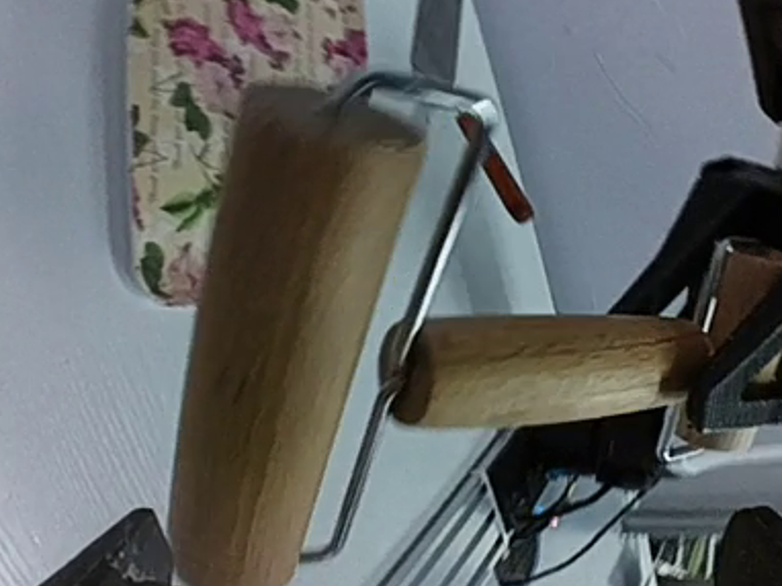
- To carry the wooden roller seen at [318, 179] over to the handle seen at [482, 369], should the arm head toward the right side of the frame?
- Yes
- To get the wooden roller sliding away from the handle, which side of it do I hit, left or right, camera view?
- Right
